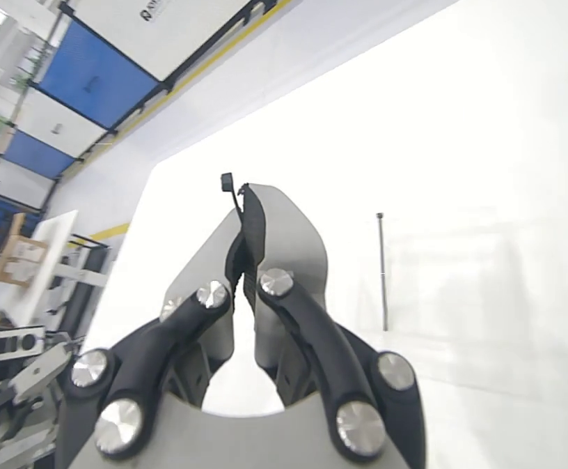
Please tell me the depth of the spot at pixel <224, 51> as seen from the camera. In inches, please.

93.7 inches

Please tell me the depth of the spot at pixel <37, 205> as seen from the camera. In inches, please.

172.8 inches

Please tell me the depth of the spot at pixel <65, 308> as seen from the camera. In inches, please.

90.7 inches

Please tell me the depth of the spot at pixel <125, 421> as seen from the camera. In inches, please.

2.2 inches

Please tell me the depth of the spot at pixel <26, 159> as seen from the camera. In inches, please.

163.3 inches

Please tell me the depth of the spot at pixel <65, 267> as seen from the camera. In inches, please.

56.8 inches

